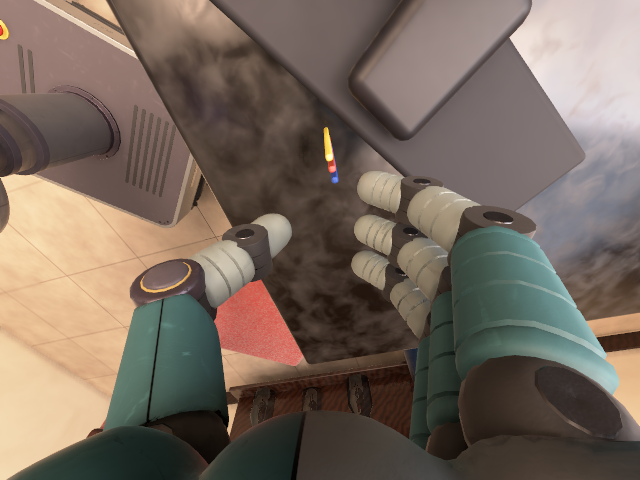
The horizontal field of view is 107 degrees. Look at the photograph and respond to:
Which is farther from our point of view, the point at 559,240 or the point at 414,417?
the point at 559,240

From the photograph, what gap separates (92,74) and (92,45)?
0.071 metres

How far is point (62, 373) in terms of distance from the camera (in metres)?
1.948

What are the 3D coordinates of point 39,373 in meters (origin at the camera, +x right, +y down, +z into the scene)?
(-2.150, 1.023, 1.820)

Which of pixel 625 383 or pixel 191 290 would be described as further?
pixel 625 383

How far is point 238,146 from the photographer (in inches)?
11.30

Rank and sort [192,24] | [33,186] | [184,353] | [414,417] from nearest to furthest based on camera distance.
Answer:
[184,353] < [414,417] < [192,24] < [33,186]

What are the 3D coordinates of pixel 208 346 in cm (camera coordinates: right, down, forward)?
(-4.7, 4.5, 9.9)

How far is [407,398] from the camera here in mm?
1545

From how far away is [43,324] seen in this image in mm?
1673

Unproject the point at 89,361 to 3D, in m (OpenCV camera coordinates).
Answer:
(-1.863, 0.982, 1.919)

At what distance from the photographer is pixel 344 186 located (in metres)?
0.313

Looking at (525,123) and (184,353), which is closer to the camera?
(184,353)

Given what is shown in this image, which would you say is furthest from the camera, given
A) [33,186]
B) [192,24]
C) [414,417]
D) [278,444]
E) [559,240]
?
[33,186]

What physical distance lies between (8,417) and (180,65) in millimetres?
2797

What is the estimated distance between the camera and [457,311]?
0.078 m

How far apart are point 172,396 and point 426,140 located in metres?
0.299

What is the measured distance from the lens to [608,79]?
0.249 meters

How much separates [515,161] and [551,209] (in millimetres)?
118

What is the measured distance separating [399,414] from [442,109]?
178.4 cm

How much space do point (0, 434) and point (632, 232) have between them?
10.315ft

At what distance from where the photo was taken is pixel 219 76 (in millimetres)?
249

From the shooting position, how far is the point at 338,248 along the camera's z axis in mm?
367
